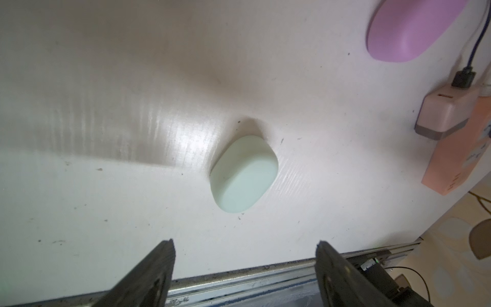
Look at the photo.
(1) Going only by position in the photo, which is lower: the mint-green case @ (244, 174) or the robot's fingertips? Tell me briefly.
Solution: In the photo, the robot's fingertips appear lower than the mint-green case @ (244, 174).
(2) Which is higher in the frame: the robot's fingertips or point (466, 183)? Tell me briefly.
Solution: In the frame, point (466, 183) appears higher than the robot's fingertips.
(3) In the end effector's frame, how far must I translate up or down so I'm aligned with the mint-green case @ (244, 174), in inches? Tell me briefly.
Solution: Move the gripper 0.9 inches up.
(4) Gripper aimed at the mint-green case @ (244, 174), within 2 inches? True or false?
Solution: true
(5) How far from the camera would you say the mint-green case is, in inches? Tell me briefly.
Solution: 4.7 inches.
